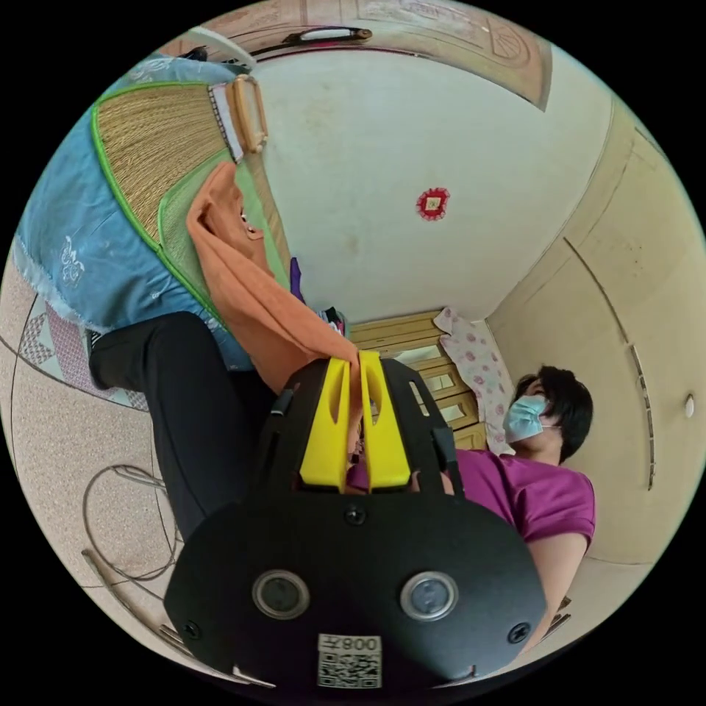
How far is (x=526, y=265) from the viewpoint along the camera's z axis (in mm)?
2611

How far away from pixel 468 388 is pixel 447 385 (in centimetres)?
34.2

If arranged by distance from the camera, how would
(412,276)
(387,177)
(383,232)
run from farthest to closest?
(412,276)
(383,232)
(387,177)

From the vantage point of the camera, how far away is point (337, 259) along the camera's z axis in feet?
7.48

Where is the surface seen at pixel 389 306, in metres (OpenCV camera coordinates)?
(0.565, -0.892, 3.308)

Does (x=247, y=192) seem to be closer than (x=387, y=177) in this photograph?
Yes

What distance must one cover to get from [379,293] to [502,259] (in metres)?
2.05

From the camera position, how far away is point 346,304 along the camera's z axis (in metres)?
3.10

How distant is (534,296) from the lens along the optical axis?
2766 millimetres

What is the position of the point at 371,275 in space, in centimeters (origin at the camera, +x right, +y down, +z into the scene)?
(22.1, -113.2, 261.1)

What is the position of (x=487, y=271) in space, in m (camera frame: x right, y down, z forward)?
(2.124, -1.416, 2.725)

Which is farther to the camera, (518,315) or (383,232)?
(518,315)

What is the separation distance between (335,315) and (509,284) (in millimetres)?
3268

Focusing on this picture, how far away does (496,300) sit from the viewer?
11.574 feet

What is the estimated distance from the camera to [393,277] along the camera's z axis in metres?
2.71

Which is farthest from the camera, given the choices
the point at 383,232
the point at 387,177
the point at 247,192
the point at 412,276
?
the point at 412,276

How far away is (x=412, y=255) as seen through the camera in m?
2.36

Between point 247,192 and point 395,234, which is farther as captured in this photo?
point 395,234

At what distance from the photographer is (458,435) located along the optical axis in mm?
2615

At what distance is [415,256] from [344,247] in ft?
3.01

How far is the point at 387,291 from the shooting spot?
9.722ft

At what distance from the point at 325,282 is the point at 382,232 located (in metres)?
0.98

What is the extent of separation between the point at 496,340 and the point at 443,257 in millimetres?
2697
